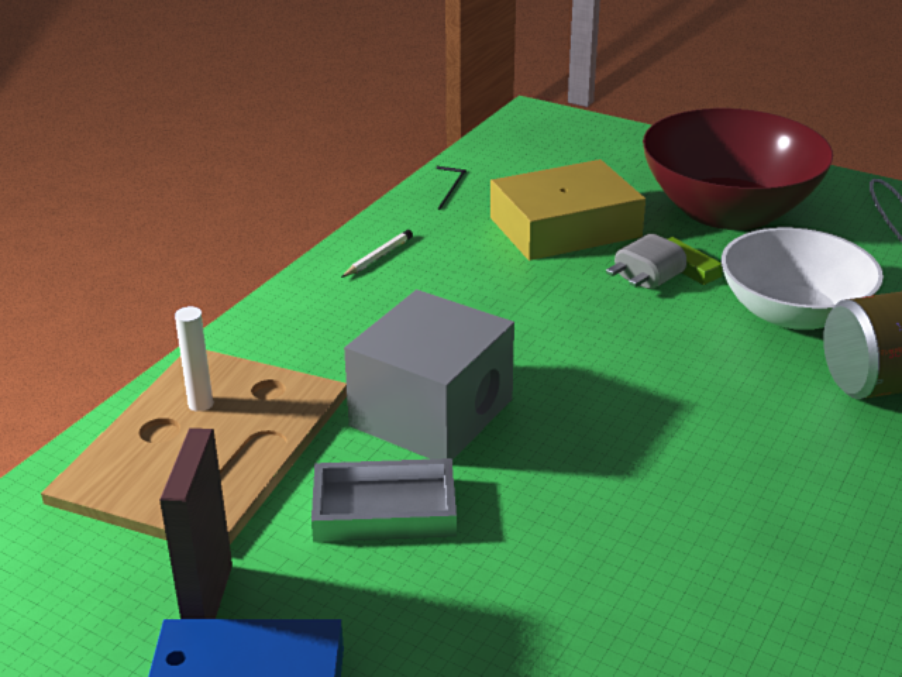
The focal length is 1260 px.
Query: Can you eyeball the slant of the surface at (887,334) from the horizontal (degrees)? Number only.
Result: 42
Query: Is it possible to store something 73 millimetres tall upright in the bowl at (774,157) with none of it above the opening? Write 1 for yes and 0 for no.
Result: 0
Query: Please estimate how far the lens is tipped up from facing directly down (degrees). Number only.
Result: 56
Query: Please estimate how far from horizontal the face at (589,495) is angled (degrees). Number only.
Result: 0
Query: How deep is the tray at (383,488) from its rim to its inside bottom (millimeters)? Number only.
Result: 11
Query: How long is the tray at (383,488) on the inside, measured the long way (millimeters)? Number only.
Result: 73
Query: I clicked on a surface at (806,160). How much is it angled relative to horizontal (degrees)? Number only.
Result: 60
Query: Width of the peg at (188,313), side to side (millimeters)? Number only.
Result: 16
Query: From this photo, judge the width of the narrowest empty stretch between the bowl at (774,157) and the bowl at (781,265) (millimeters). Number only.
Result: 33
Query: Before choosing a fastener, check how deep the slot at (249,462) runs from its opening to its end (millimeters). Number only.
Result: 3
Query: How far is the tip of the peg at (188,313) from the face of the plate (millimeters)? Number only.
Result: 70
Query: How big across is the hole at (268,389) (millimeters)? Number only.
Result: 23
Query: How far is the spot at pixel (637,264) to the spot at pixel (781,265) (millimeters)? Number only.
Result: 110
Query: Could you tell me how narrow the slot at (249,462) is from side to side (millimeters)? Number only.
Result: 27
